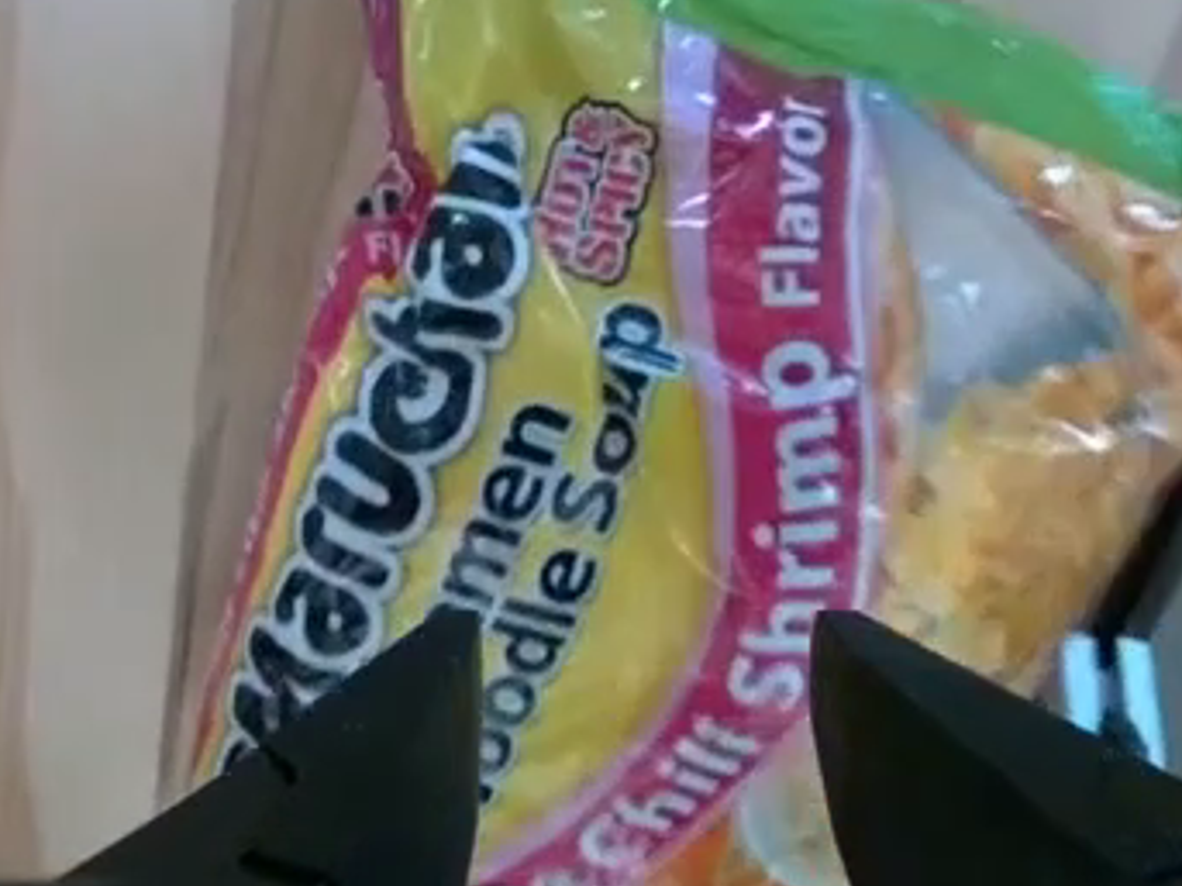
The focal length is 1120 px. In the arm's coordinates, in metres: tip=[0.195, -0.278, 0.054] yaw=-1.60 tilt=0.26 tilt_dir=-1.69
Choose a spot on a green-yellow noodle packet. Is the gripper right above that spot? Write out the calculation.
Green-yellow noodle packet: at (773, 429)
Spot straight below the gripper: (602, 594)
Offset right in the picture ≈ 0.017 m
Offset up in the picture ≈ 0.019 m
Picture right, in the arm's axes = (cos(yaw), sin(yaw)) = (cos(-1.60), sin(-1.60)) = (-0.029, -1.000)
Picture up, in the arm's axes = (-sin(yaw), cos(yaw)) = (1.000, -0.029)
Move = offset right * picture right + offset up * picture up = 0.017 * (-0.029, -1.000) + 0.019 * (1.000, -0.029) = (0.019, -0.018) m
New position = tip + move = (0.195, -0.278) + (0.019, -0.018) = (0.214, -0.296) m
Distance to move = sqrt(0.019^2 + (-0.018)^2) = 0.026 m
Lined up (within 0.02 m)? 0.026 >= 0.02, so no
